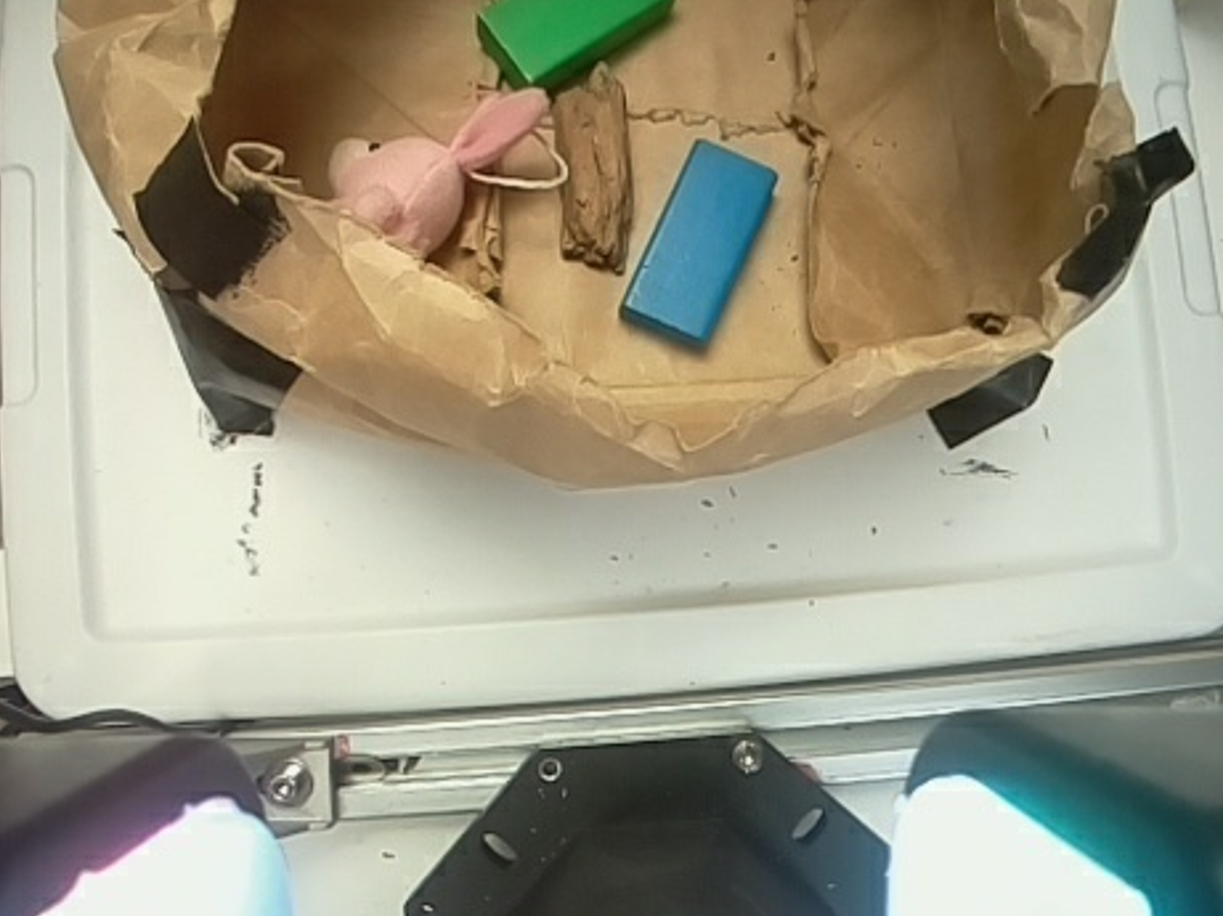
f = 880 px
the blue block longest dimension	0.064 m
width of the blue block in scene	0.030 m
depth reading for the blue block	0.276 m
